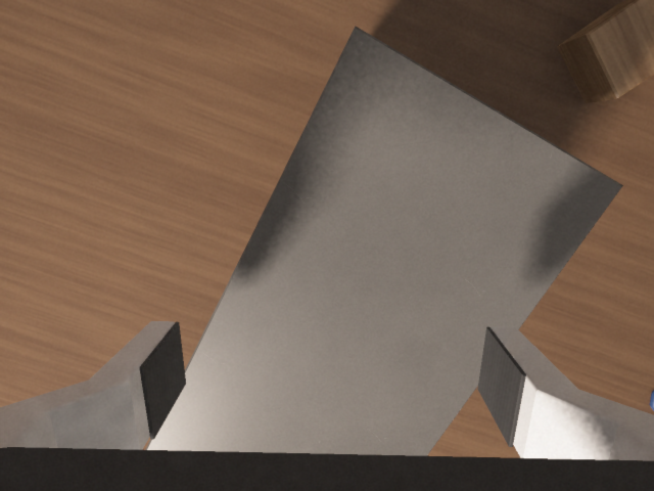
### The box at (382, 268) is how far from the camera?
144 mm

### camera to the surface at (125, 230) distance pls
230 mm

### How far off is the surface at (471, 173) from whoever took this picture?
135 mm

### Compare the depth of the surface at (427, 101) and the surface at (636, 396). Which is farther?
The surface at (636, 396)

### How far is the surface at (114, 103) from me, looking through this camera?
212 mm

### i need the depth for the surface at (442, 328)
150 mm

